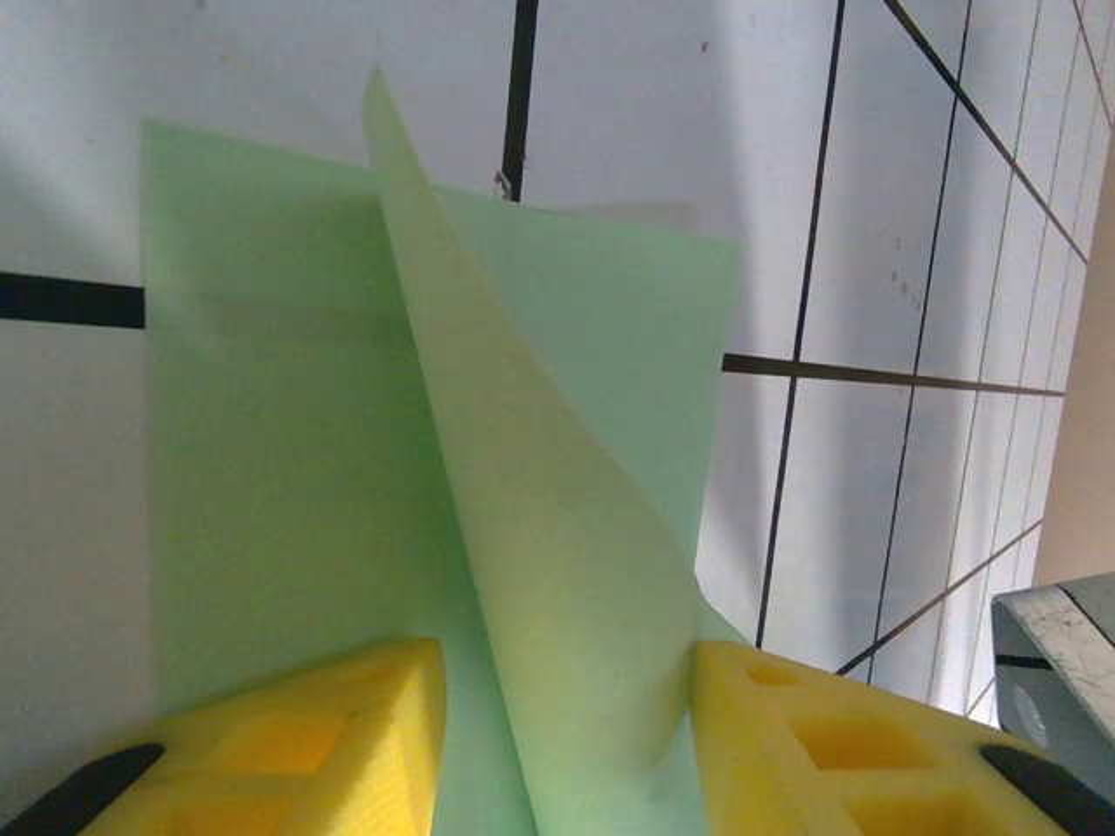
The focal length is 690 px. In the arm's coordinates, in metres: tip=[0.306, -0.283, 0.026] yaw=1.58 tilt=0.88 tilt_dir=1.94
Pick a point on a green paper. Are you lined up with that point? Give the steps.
Green paper: at (307, 539)
Going straight down, the gripper lands at: (564, 672)
Gap right in the picture ≈ -0.027 m
Gap up in the picture ≈ 0.022 m
Picture right, in the arm's axes = (cos(yaw), sin(yaw)) = (cos(1.58), sin(1.58)) = (-0.009, 1.000)
Picture up, in the arm's axes = (-sin(yaw), cos(yaw)) = (-1.000, -0.009)
Move = gap right · picture right + gap up · picture up = -0.027 · (-0.009, 1.000) + 0.022 · (-1.000, -0.009) = (-0.022, -0.027) m
Target = tip + move = (0.306, -0.283) + (-0.022, -0.027) = (0.284, -0.310) m
Distance to move = √((-0.022)² + (-0.027)²) = 0.035 m
Lined up (within 0.02 m)? 0.035 ≥ 0.02, so no
